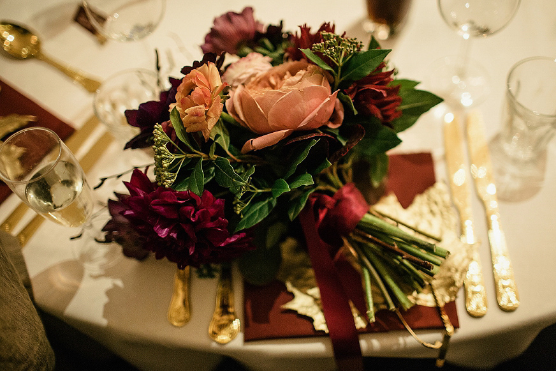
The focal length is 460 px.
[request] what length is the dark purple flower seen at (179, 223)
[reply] 115 mm
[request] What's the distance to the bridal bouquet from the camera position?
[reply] 396 mm
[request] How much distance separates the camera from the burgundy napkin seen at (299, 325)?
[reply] 434 mm
